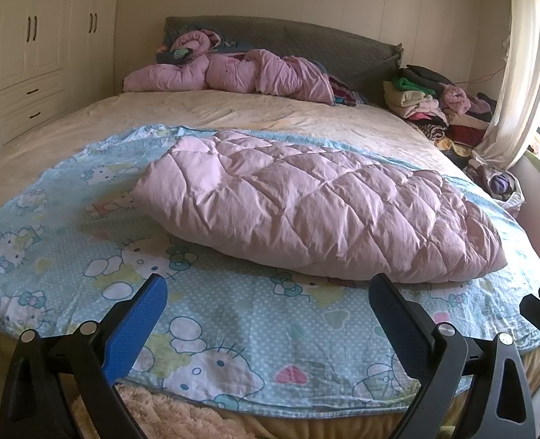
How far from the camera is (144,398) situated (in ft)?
0.52

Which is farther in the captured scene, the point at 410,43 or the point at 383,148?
the point at 410,43

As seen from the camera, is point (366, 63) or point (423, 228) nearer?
point (423, 228)

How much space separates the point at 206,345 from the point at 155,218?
0.471ft

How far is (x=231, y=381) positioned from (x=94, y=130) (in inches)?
35.08

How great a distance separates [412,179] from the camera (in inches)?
15.36

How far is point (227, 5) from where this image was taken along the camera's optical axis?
5.391 feet

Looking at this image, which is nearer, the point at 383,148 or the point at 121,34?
the point at 383,148

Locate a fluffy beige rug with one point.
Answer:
(170, 436)

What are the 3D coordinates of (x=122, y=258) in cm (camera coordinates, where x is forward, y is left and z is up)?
(27.5, 18.8, -5.2)

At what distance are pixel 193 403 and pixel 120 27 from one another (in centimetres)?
311.4

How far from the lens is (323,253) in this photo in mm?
262

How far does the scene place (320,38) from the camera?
1.69 m

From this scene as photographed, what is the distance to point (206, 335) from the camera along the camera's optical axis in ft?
0.75

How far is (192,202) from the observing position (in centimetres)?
24.4

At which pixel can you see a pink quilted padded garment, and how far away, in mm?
(319, 210), 264 mm

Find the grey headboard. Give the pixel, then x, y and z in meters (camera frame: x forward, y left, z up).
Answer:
(306, 41), at (1.701, -0.321, 1.506)

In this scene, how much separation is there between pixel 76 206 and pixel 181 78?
1.29m

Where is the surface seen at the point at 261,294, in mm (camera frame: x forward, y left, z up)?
(277, 10, -86)

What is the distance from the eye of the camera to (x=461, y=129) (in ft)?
4.61

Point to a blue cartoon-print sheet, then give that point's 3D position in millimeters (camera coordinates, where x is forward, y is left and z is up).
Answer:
(226,335), at (233, 44, -119)
